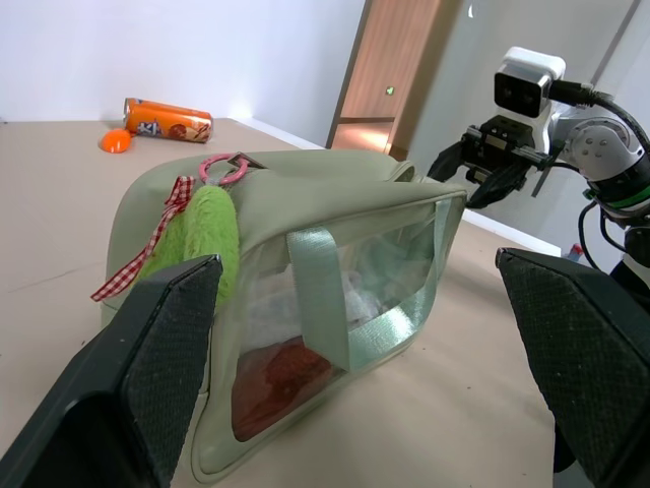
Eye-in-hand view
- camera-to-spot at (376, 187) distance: 9.3 in.
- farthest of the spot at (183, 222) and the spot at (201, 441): The spot at (201, 441).
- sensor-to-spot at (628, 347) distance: 2.4 in.
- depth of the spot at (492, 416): 12.3 in.
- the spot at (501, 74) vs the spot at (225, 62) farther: The spot at (225, 62).
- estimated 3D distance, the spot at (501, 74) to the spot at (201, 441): 13.1 in.
